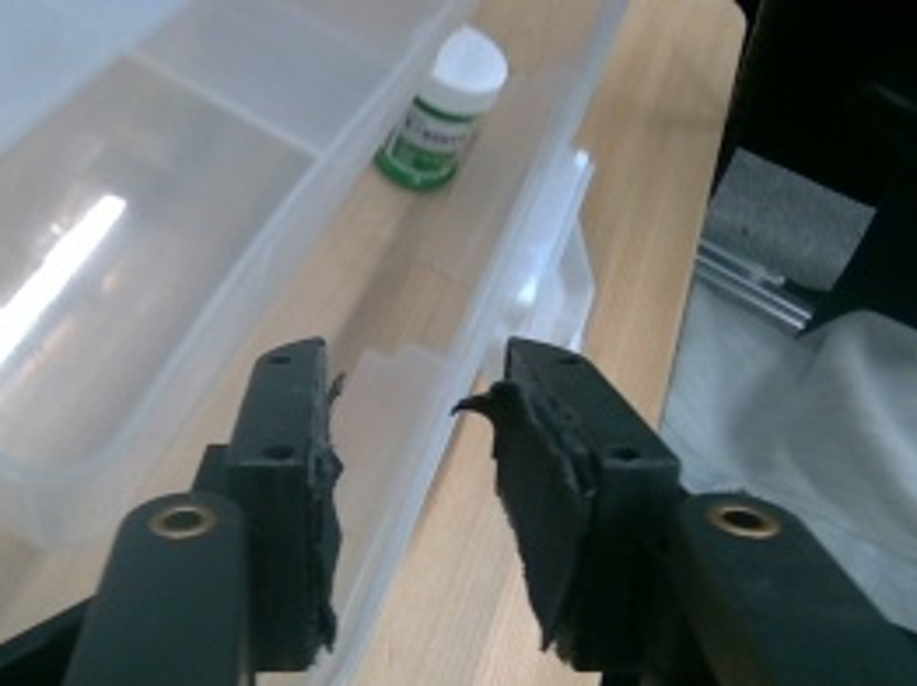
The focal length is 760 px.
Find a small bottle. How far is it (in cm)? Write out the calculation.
Position in the image: (418, 155)
Edge pixels: (421, 96), (474, 128)
Span in pixels = sqrt((474 - 421)**2 + (128 - 96)**2) = 62 px
Real span ~ 2.6 cm
Distance from the camera = focal length * real span / span in pixels = 760 * 2.6 / 62 = 31.9 cm
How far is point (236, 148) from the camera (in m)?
0.317
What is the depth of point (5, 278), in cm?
26.2
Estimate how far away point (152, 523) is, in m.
0.075
